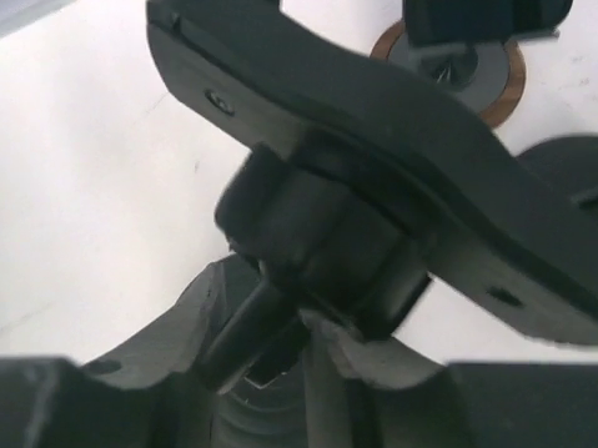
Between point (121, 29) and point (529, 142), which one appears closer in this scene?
point (529, 142)

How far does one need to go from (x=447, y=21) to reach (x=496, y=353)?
16.5 centimetres

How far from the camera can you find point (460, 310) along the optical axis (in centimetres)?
26.1

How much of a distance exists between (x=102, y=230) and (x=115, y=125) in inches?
2.80

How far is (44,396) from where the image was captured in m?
0.034

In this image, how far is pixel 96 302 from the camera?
0.273 metres

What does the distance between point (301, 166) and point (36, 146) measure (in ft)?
0.943

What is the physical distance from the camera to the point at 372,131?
0.070 meters

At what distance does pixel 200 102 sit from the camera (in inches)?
3.46

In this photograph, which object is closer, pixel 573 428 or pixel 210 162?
pixel 573 428

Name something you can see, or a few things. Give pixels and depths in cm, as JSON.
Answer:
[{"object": "cradle", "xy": [408, 150], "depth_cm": 7.0}]

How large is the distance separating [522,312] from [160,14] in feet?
0.254

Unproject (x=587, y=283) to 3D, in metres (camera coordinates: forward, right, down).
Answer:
(0.074, 0.043, 0.009)

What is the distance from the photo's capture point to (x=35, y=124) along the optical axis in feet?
1.025

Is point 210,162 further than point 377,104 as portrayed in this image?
Yes

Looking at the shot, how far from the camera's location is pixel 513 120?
0.964 ft

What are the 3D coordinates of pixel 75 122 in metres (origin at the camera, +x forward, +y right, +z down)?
(0.311, -0.147, -0.067)

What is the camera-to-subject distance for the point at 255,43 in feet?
0.238
